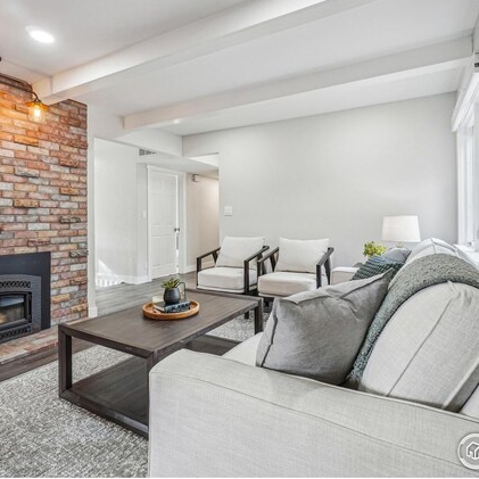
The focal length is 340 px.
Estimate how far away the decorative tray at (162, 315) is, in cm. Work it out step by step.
Opposite edges: (142, 311), (200, 309)
True size ≈ 35.9 cm
Size in pixels = √((200 − 142)² + (311 − 309)²) = 58 px
Depth = focal length × true size / size in pixels = 340 × 35.9 / 58 = 210.4 cm
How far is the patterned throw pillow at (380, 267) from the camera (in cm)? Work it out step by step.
Opposite edges: (357, 269), (403, 263)
True size ≈ 26.6 cm
Size in pixels = √((403 − 357)² + (269 − 263)²) = 46 px
Depth = focal length × true size / size in pixels = 340 × 26.6 / 46 = 196.6 cm
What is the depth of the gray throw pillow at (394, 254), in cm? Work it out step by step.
Opposite edges: (383, 252), (407, 259)
True size ≈ 15.8 cm
Size in pixels = √((407 − 383)² + (259 − 252)²) = 25 px
Depth = focal length × true size / size in pixels = 340 × 15.8 / 25 = 214.9 cm
